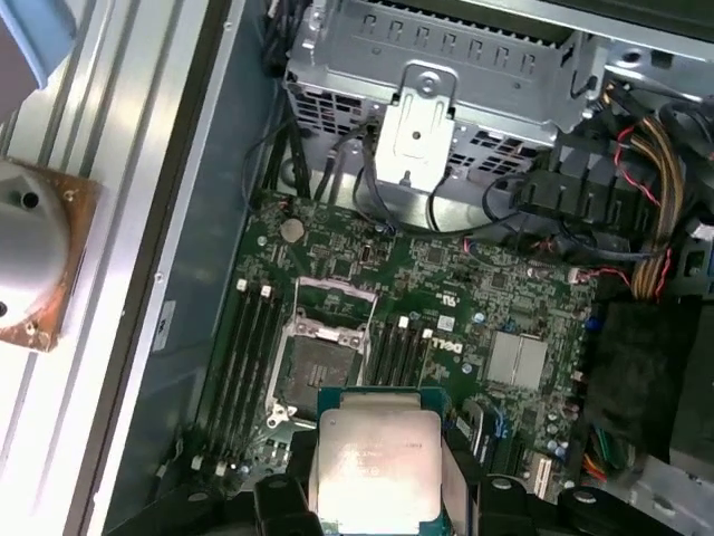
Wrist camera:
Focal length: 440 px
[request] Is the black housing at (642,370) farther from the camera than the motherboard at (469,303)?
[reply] no
